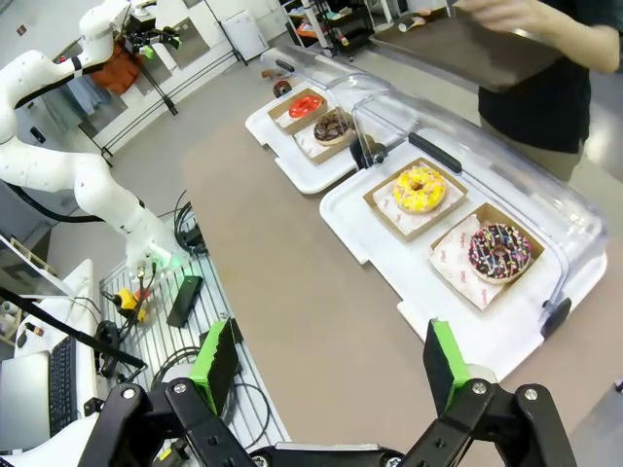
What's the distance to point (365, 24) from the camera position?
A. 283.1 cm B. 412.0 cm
A
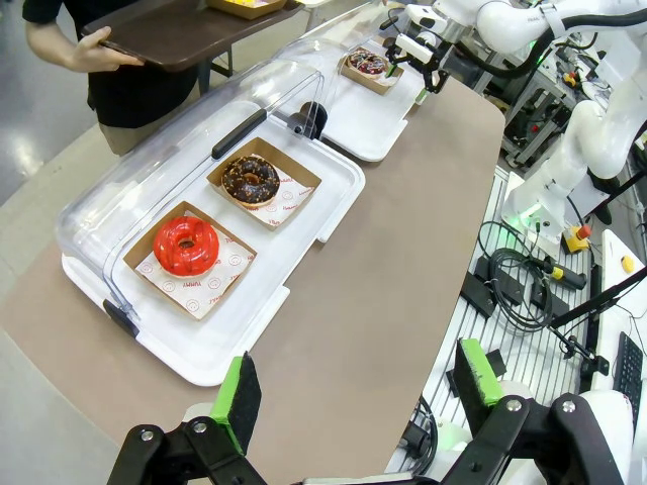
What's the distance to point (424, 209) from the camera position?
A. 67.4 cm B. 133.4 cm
A
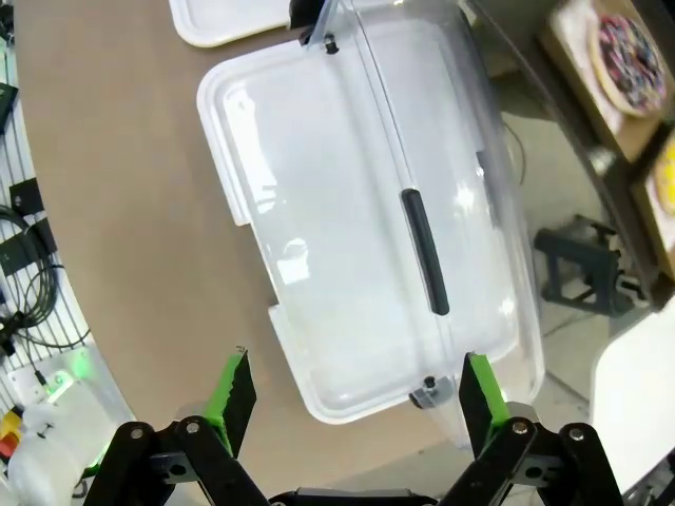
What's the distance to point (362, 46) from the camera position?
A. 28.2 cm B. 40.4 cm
B
